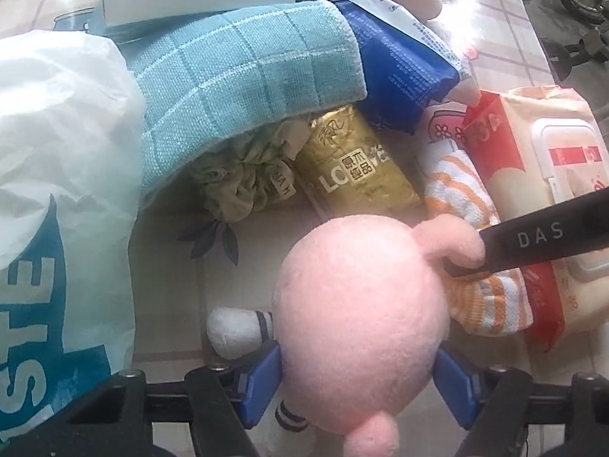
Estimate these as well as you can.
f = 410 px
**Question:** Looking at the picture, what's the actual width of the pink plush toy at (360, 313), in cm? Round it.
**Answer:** Roughly 6 centimetres.

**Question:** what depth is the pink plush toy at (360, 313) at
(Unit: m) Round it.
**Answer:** Depth: 0.13 metres.

